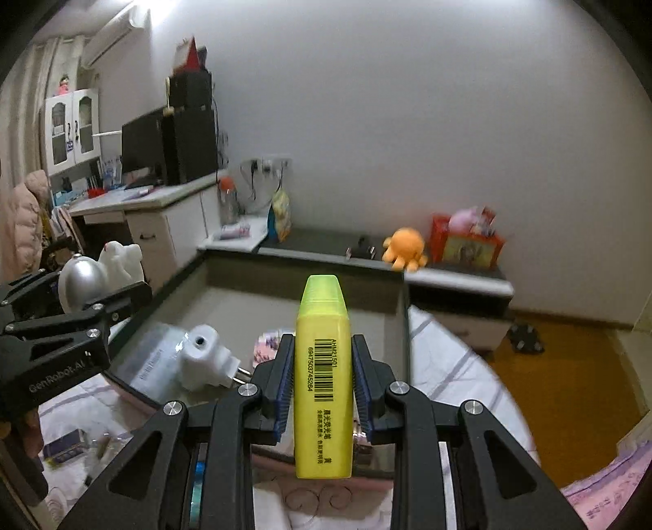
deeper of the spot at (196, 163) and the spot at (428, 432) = The spot at (196, 163).
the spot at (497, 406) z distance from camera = 18.1 cm.
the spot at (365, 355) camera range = 10.0 cm.
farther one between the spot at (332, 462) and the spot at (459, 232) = The spot at (459, 232).
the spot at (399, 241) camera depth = 97.1 cm.
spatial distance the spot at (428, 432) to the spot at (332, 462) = 4.6 cm.
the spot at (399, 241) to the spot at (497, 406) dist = 85.0 cm.
